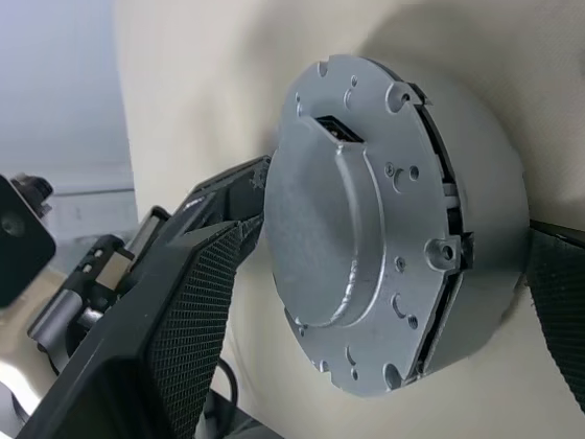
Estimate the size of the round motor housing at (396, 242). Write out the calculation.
Actual size ≈ 6.7 cm
Endpoints: (396, 75), (396, 387)
Size in pixels = 387 - 75 = 312 px
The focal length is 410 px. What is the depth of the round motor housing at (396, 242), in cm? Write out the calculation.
Depth = focal length * actual size / size in pixels = 410 * 6.7 / 312 = 8.8 cm
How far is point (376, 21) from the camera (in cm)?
13.4
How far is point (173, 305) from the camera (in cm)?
6.2
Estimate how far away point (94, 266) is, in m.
0.141
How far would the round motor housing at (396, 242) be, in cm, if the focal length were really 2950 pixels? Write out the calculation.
Depth = focal length * actual size / size in pixels = 2950 * 6.7 / 312 = 63.3 cm
